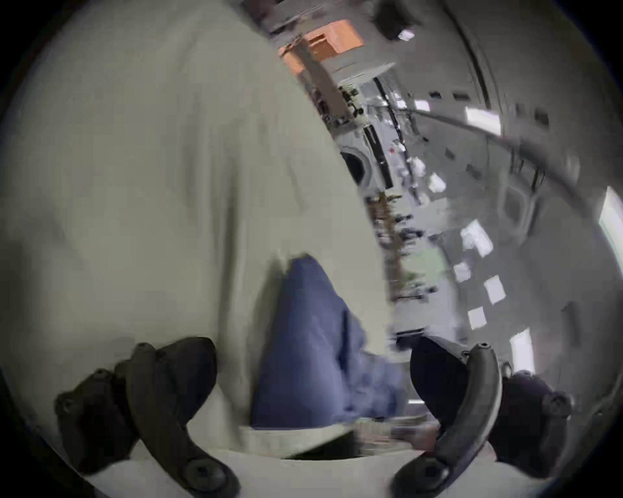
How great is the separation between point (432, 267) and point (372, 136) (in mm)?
4888

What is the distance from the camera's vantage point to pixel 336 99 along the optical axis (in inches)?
42.01

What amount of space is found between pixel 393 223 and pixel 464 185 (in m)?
7.16

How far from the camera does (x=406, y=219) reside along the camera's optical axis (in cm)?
521.5

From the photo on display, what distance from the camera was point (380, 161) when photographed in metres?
1.29

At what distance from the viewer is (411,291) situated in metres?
3.77

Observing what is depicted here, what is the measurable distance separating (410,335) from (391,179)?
5012mm

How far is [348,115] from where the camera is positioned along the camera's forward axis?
1124 mm

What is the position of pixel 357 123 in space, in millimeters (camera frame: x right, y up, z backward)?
(368, 1018, -1232)

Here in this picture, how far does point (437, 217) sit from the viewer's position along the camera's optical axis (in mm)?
5854

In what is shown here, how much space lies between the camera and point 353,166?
1378mm

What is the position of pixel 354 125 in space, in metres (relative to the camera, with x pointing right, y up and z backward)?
(0.324, 0.941, -1.180)

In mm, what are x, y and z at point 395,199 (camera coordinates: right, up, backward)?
(3104, 1860, -6309)

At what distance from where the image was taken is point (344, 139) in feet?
4.00

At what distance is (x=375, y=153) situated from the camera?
1.25 meters
